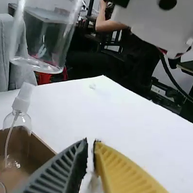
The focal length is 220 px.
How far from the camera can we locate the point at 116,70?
1630mm

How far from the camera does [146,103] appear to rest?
0.669 metres

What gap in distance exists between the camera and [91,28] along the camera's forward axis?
197.9 centimetres

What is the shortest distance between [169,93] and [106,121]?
138.5 centimetres

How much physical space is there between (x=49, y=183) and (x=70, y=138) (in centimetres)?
35.9

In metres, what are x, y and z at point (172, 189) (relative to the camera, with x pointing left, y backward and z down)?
(-0.134, -0.375, 0.163)

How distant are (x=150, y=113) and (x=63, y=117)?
257mm

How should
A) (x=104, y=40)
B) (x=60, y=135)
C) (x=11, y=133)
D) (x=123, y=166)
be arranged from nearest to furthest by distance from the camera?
(x=123, y=166) → (x=11, y=133) → (x=60, y=135) → (x=104, y=40)

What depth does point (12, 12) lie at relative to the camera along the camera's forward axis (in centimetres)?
192.0

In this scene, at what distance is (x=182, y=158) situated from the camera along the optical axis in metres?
0.459

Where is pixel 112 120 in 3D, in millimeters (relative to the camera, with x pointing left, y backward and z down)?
(-40, -539, 61)

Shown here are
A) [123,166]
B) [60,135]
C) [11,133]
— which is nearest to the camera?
[123,166]

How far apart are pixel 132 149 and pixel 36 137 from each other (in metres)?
0.206

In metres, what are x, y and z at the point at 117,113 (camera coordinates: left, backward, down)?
(-0.055, -0.575, 0.046)

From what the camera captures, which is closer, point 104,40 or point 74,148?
point 74,148

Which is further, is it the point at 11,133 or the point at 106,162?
the point at 11,133

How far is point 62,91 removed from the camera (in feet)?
2.056

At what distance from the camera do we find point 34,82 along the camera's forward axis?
601 mm

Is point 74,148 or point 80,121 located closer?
point 74,148

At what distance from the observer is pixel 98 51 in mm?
1892

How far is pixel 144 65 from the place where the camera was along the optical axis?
1527mm

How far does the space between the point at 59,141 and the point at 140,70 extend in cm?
121.1

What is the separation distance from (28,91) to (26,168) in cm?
12.9
